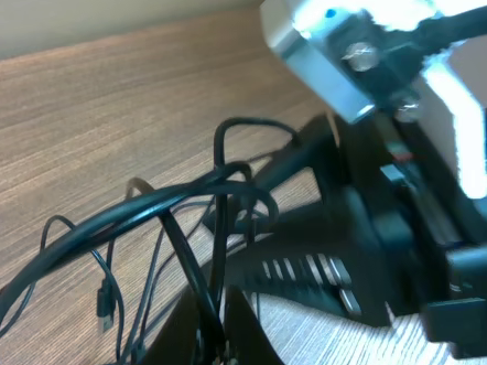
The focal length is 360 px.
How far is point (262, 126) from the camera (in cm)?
56.4
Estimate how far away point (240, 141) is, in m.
0.523
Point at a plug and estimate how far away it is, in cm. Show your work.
Pixel: (104, 294)
Edge pixels: (106, 279), (106, 330)
Apparent span = 330 - 279 = 51 px
Real span ≈ 4.5 cm
Depth = focal length × real span / apparent span = 360 × 4.5 / 51 = 31.8 cm
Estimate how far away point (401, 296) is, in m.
0.128
